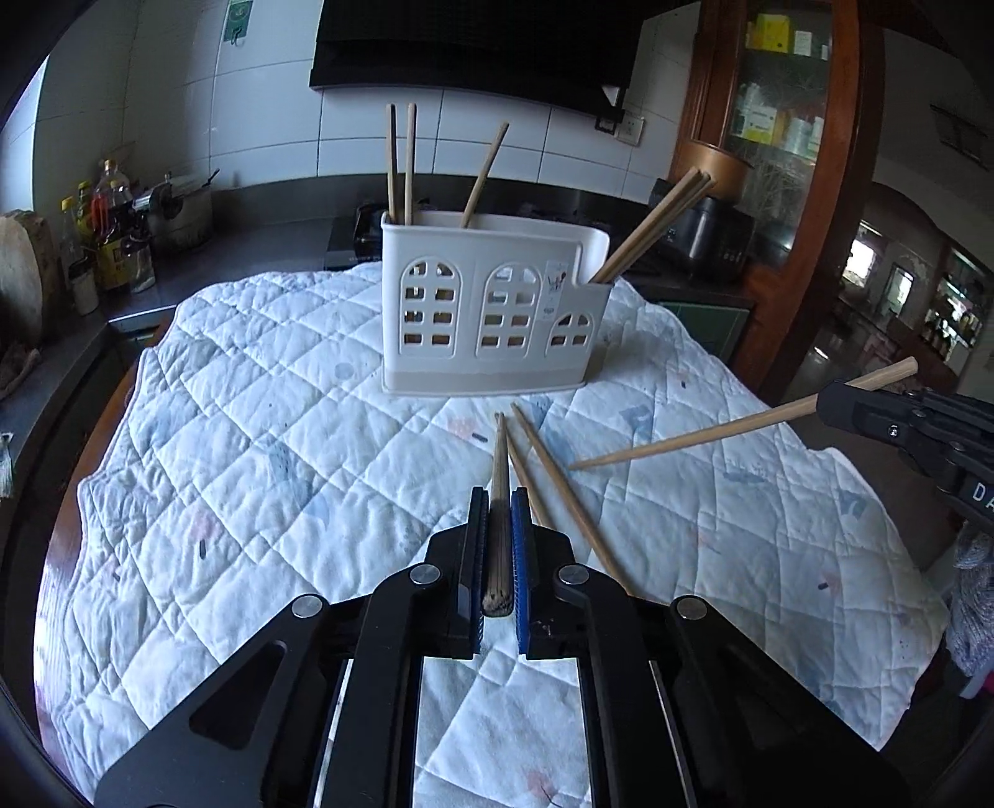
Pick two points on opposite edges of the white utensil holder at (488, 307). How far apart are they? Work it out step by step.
Physical size ~ 15.7 cm
Edge pixels: (496, 215), (496, 393)
Size in the image = 393 - 215 = 178 px
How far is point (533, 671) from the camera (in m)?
0.16
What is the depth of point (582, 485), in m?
0.28
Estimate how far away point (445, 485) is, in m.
0.25
